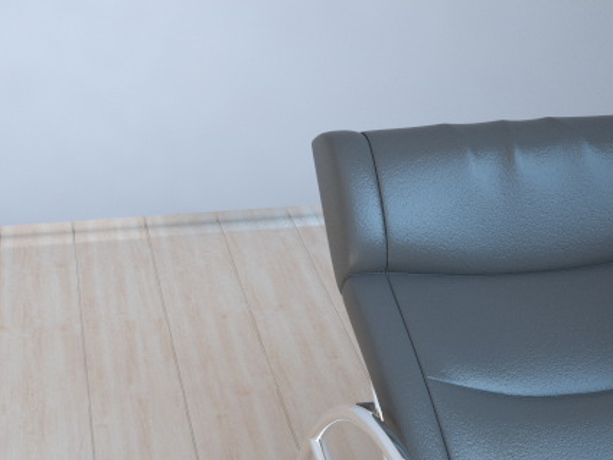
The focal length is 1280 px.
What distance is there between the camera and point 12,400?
11.0 feet

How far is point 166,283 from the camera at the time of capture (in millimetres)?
3993

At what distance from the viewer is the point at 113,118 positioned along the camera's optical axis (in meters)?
4.18

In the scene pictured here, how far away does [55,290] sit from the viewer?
3.93 metres

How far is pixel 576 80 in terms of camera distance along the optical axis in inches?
176

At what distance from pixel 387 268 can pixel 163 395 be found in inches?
44.9

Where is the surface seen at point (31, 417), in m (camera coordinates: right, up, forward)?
(-0.71, -0.48, 3.30)

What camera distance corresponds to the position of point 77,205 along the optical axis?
428 centimetres

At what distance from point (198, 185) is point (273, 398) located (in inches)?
44.6

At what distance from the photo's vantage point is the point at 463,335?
94.8 inches

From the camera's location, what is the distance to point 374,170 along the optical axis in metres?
2.46

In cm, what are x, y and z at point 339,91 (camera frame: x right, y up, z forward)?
(11, 46, 431)

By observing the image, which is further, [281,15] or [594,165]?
[281,15]

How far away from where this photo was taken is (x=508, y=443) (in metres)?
2.30

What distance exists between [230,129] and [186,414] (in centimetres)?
125

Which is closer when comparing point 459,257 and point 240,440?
point 459,257

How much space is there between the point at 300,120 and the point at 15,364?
1340 mm

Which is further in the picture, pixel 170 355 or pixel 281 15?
pixel 281 15

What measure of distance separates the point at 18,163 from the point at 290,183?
0.93m

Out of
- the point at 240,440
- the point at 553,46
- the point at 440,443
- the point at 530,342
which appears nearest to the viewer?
the point at 440,443

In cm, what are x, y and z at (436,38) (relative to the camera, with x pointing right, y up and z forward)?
(43, 64, 430)

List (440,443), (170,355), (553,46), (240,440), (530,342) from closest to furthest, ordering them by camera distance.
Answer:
(440,443), (530,342), (240,440), (170,355), (553,46)

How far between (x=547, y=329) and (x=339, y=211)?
1.43ft
